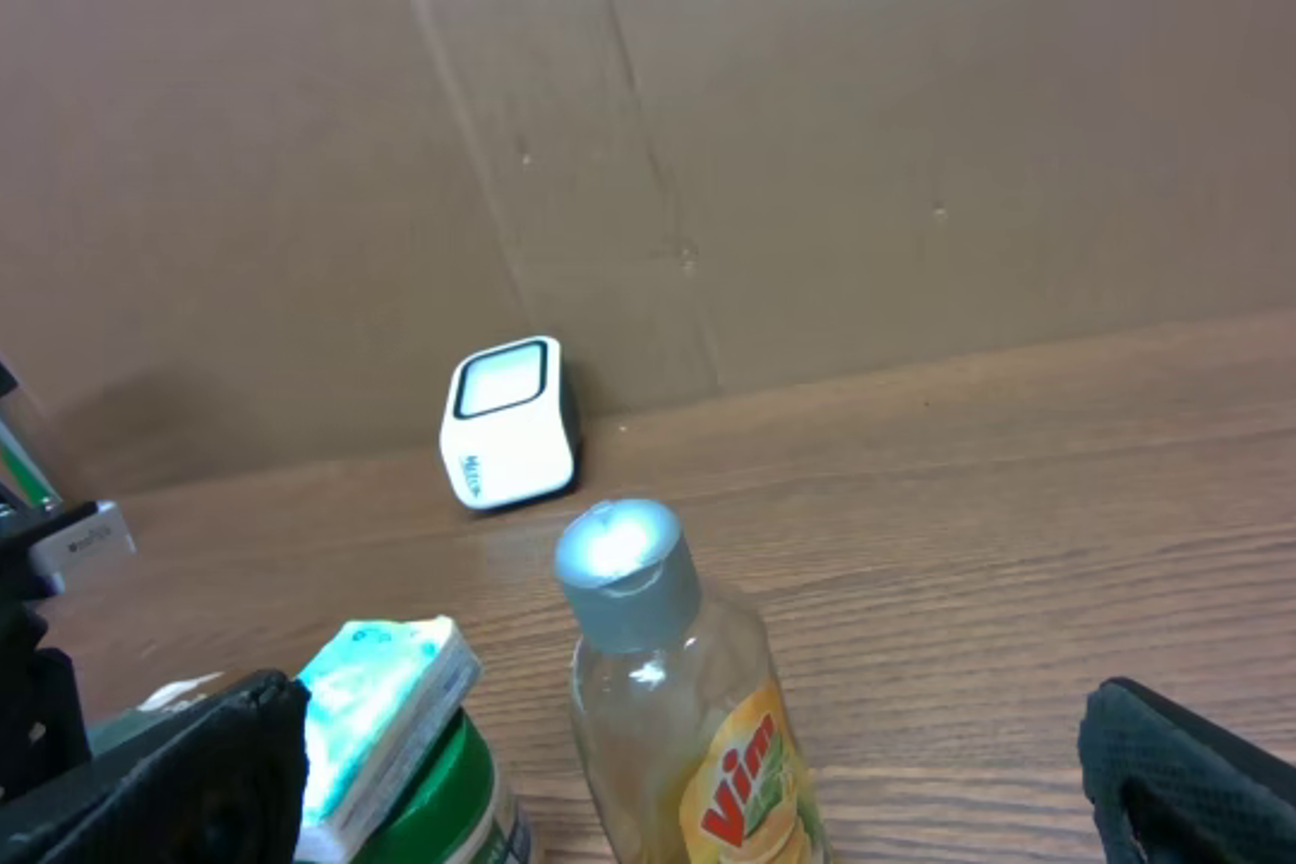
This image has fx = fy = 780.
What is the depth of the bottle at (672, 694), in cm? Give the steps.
Real size ≈ 5.1 cm
Edges: (575, 724), (770, 665)
Apparent size = √((770 - 575)² + (724 - 665)²) = 204 px
Distance from the camera = focal length × real size / apparent size = 780 × 5.1 / 204 = 19.5 cm
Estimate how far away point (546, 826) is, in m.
0.314
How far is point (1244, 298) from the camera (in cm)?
54.1
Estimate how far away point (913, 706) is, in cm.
31.9
